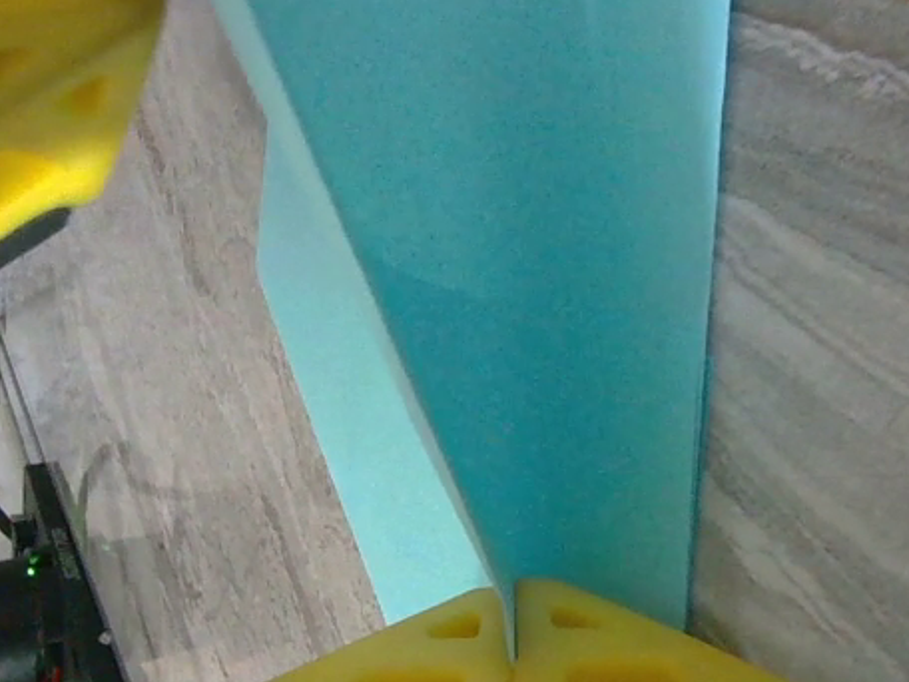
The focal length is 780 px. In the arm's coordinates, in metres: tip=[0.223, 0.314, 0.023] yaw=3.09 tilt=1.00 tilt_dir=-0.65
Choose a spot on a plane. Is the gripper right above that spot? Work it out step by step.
Plane: at (523, 150)
Where the gripper would land: (565, 608)
Error right in the image ≈ 0.006 m (measured in the arm's xy plane; from this camera angle, the point appears left of the landing spot)
Error up in the image ≈ 0.055 m
Image right, in the arm's axes = (cos(yaw), sin(yaw)) = (cos(3.09), sin(3.09)) = (-0.999, 0.052)
Image up, in the arm's axes = (-sin(yaw), cos(yaw)) = (-0.052, -0.999)
Move = error right * image right + error up * image up = 0.006 * (-0.999, 0.052) + 0.055 * (-0.052, -0.999) = (-0.009, -0.055) m
New position = tip + move = (0.223, 0.314) + (-0.009, -0.055) = (0.214, 0.259) m
Length of the move = sqrt((-0.009)^2 + (-0.055)^2) = 0.056 m
Lined up (within 0.02 m)? 0.056 >= 0.02, so no
